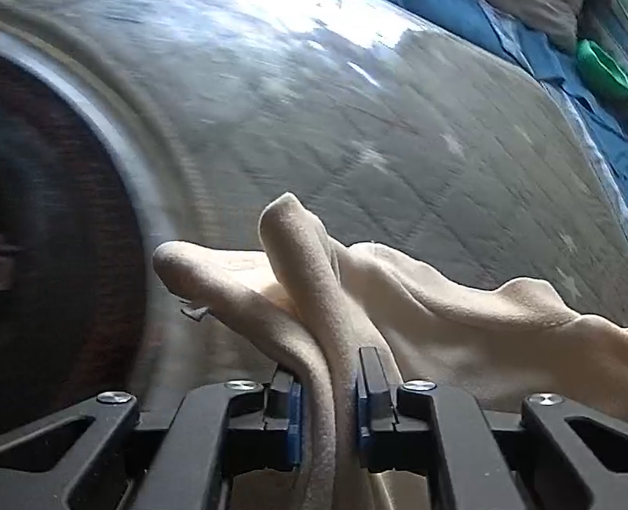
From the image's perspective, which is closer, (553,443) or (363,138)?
(553,443)

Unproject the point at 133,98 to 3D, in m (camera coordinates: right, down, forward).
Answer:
(-0.094, -0.080, 0.283)

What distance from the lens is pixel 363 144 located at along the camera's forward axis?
1.219 ft

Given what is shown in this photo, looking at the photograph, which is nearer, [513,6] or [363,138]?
[363,138]

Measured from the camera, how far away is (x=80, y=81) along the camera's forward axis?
0.886ft

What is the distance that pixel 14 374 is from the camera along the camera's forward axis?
0.187 meters

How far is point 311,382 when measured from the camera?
0.139 m

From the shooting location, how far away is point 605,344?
0.226 metres

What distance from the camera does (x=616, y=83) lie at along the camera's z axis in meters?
1.914

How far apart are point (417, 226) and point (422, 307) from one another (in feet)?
0.522

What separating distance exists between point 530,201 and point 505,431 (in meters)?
0.413

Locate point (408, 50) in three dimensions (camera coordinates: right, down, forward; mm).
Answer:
(83, -179, 486)

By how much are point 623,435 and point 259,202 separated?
0.234 meters

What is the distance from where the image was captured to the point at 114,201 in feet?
0.821

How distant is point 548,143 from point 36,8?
0.489 metres

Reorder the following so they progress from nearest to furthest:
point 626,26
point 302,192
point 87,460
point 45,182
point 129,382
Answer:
point 87,460
point 129,382
point 45,182
point 302,192
point 626,26

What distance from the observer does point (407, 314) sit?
20.3cm

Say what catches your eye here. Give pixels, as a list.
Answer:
- cream cloth (429, 307)
